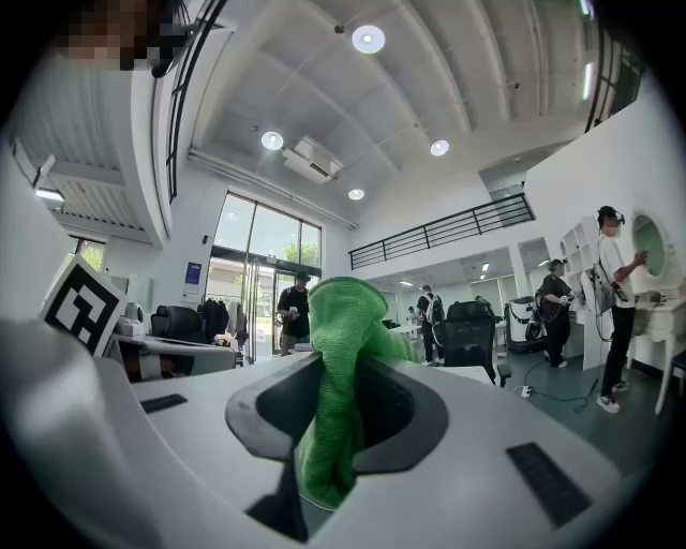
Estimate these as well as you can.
depth of point x=394, y=198
I need it in metres. Tell me briefly. Its depth is about 5.38 m.
distance from camera to point x=198, y=250 in metres? Tell me briefly. About 2.94 m.
Can you tell me whether point x=225, y=315 or point x=341, y=384 is closer to the camera? Tell me briefly. I'd say point x=341, y=384.
Distance from camera: which is greater, point x=456, y=205 or point x=274, y=209? Tell me briefly. I'd go with point x=274, y=209.
What is the distance between point x=274, y=209 and point x=394, y=198, measured point to point in metres? Tell me briefly. Around 4.16 m.
Measure the straight-line distance from point x=456, y=205 to point x=198, y=250. I need it in metres. Tell me briefly. That's roughly 6.73 m.
Compute the norm of the vector from point x=225, y=315 to point x=341, y=384. I need it in metres. Tell me briefly. About 3.91 m, straight-line.
